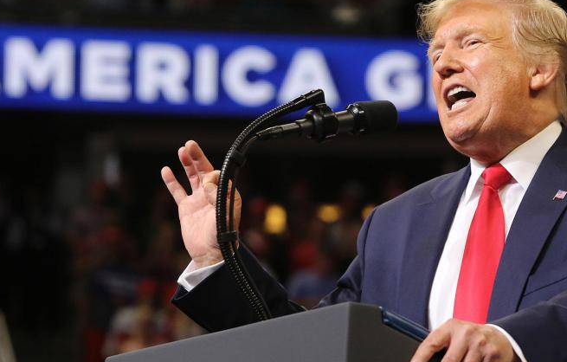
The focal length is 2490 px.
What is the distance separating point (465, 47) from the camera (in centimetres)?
465

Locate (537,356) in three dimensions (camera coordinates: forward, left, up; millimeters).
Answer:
(3474, -355, -245)

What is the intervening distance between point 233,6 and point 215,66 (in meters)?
2.27

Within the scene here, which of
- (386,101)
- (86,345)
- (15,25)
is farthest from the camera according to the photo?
(15,25)

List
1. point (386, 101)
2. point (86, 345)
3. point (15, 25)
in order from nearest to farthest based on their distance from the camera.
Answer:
point (386, 101), point (86, 345), point (15, 25)

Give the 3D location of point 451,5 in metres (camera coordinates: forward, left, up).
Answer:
(4.80, -0.32, 0.34)

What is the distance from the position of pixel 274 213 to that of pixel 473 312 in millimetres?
20036

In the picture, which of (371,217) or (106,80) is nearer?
(371,217)

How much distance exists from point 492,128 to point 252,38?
18383 millimetres

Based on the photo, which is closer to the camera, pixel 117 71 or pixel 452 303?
pixel 452 303

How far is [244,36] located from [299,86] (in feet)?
2.58

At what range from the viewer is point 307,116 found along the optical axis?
4.06 meters

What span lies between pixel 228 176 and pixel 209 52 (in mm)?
18827

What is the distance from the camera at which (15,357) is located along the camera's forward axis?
65.9 feet

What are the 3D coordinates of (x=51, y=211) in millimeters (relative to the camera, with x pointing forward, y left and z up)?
(23373, 2176, -289)

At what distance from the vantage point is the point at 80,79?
887 inches

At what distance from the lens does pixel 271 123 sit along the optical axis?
4108mm

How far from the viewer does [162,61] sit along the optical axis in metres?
22.7

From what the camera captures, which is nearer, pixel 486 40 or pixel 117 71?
pixel 486 40

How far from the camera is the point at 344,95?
22861mm

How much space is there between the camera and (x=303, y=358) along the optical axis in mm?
3258

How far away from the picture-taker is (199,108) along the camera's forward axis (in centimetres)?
2281

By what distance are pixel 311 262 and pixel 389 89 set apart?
5186 mm
